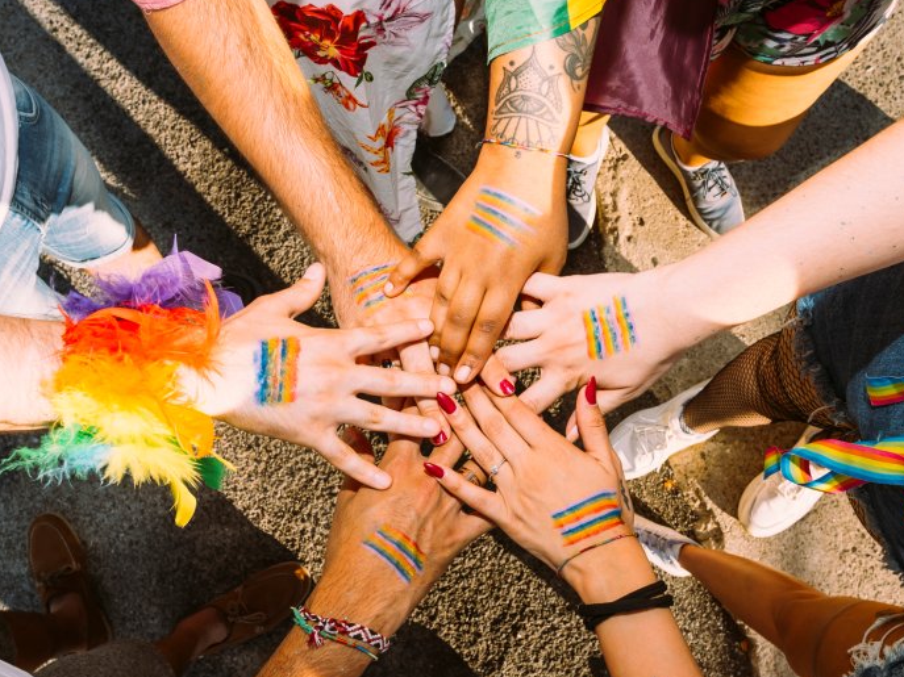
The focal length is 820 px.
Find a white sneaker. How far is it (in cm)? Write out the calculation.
Position in the image: (777, 501)
Opposite edges: (748, 531), (816, 427)
Apparent size = sqrt((816 - 748)**2 + (531 - 427)**2) = 124 px
Physical size ~ 17.2 cm
Distance = focal length * physical size / apparent size = 820 * 17.2 / 124 = 113.7 cm
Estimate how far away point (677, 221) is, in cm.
131.7
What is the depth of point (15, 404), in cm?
77.3
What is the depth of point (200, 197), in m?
1.302
